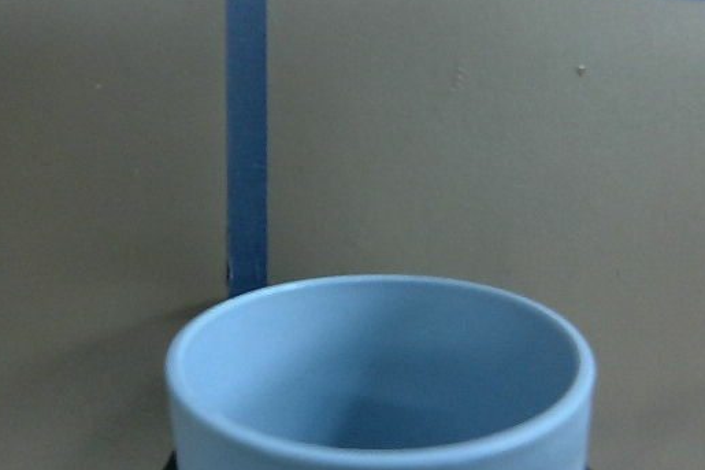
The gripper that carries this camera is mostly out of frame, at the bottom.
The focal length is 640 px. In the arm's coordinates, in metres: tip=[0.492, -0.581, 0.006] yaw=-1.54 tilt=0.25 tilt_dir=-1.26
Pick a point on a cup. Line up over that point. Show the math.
Cup: at (363, 417)
Where the gripper would land: (366, 462)
Offset right in the picture ~ -0.002 m
Offset up in the picture ~ 0.013 m
Picture right, in the arm's axes = (cos(yaw), sin(yaw)) = (cos(-1.54), sin(-1.54)) = (0.031, -1.000)
Picture up, in the arm's axes = (-sin(yaw), cos(yaw)) = (1.000, 0.031)
Move = offset right * picture right + offset up * picture up = -0.002 * (0.031, -1.000) + 0.013 * (1.000, 0.031) = (0.013, 0.002) m
Target = tip + move = (0.492, -0.581) + (0.013, 0.002) = (0.505, -0.579) m
Length of the move = sqrt(0.013**2 + 0.002**2) = 0.013 m
Lined up already (within 0.02 m)? 0.013 < 0.02, so yes
